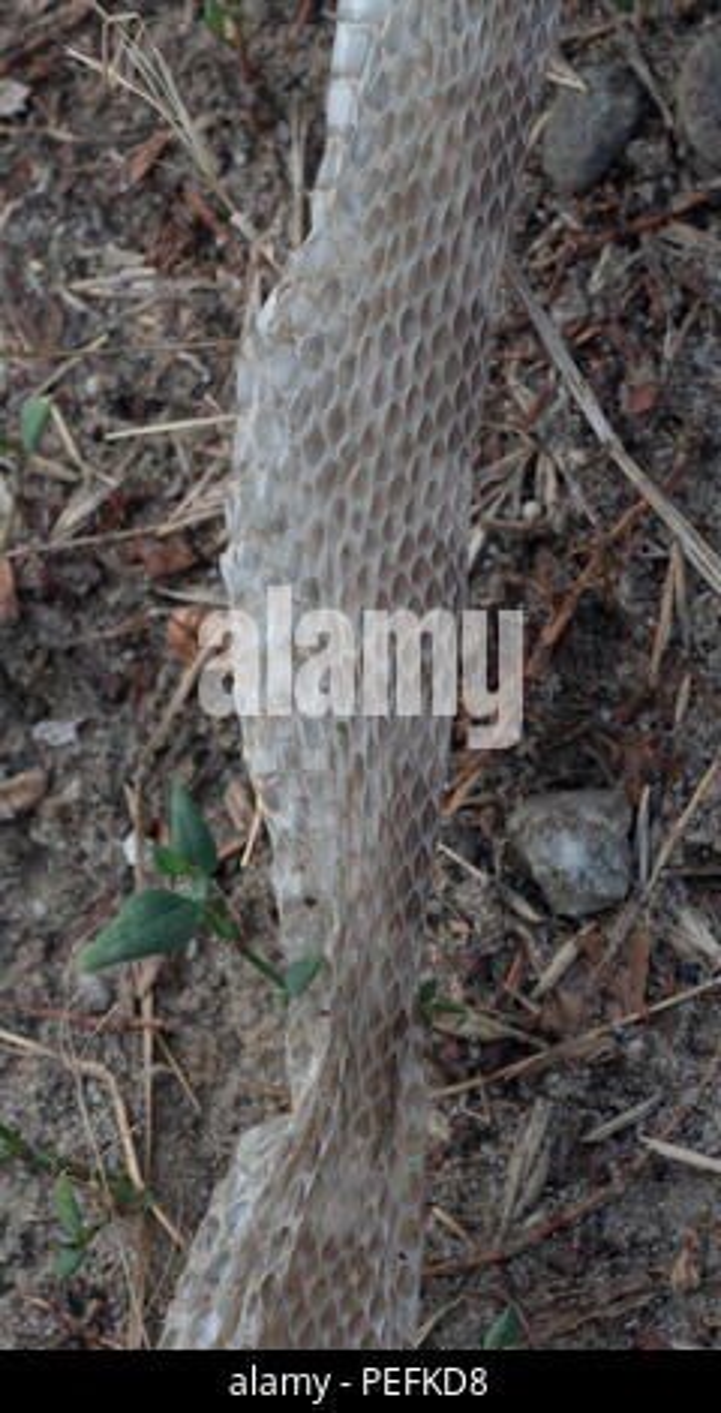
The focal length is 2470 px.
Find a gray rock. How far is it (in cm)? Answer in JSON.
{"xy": [575, 849], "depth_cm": 48.2}
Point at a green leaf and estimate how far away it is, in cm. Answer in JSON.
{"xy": [142, 930], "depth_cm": 39.5}
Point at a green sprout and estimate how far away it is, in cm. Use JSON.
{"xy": [184, 909], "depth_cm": 40.0}
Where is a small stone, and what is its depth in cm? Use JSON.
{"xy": [590, 127], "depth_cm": 53.2}
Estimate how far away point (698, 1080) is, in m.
0.47
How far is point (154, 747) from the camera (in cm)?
51.0
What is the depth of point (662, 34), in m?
0.54
